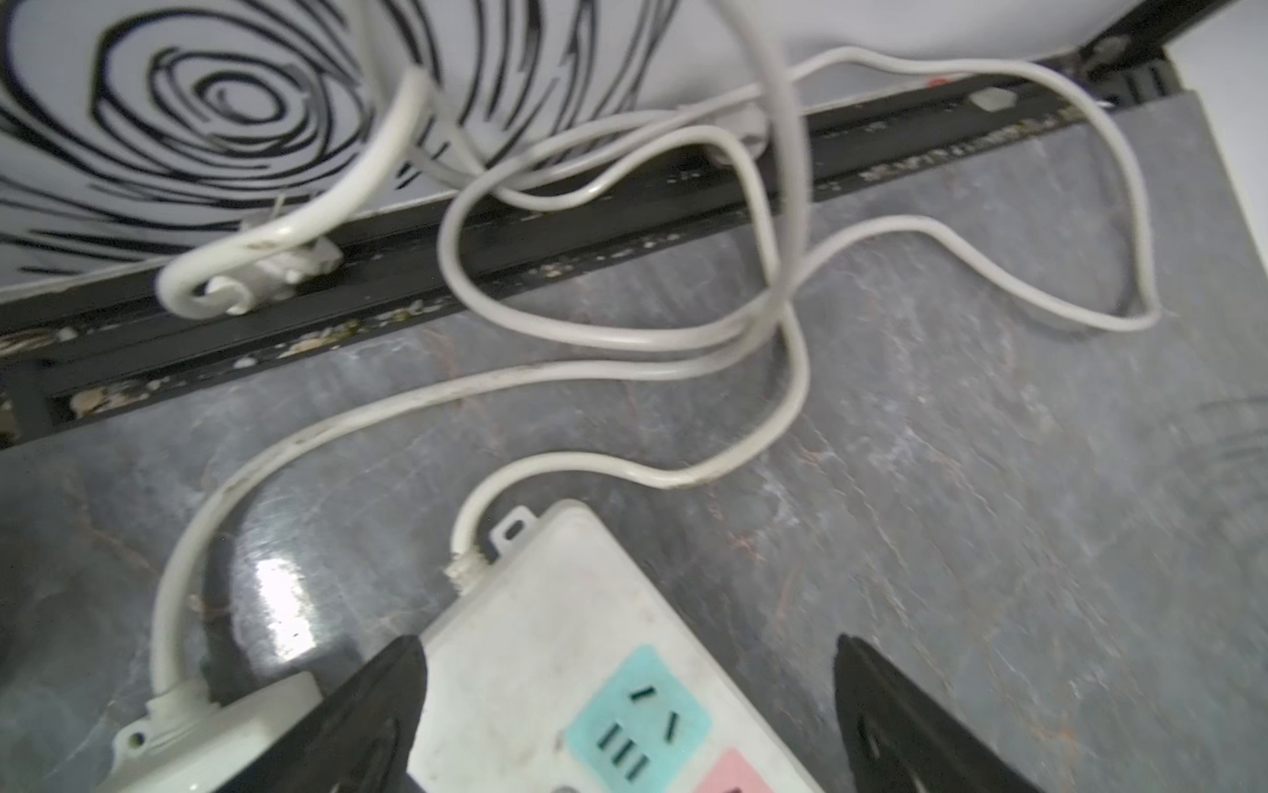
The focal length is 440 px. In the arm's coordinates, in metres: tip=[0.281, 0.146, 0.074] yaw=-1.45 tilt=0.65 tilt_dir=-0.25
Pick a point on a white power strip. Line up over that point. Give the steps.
White power strip: pixel (578, 695)
Going straight down, the gripper lands at: (593, 594)
Error right in the image ≈ -0.004 m
Error up in the image ≈ -0.027 m
Image right, in the arm's axes = (cos(yaw), sin(yaw)) = (cos(-1.45), sin(-1.45)) = (0.121, -0.993)
Image up, in the arm's axes = (-sin(yaw), cos(yaw)) = (0.993, 0.121)
Move = error right × image right + error up × image up = -0.004 × (0.121, -0.993) + (-0.027) × (0.993, 0.121) = (-0.027, 0.001) m
Goal = tip + move = (0.281, 0.146) + (-0.027, 0.001) = (0.254, 0.147) m
Distance to move = √((-0.027)² + 0.001²) = 0.027 m
Lined up before moving (within 0.02 m)? 0.027 ≥ 0.02, so no
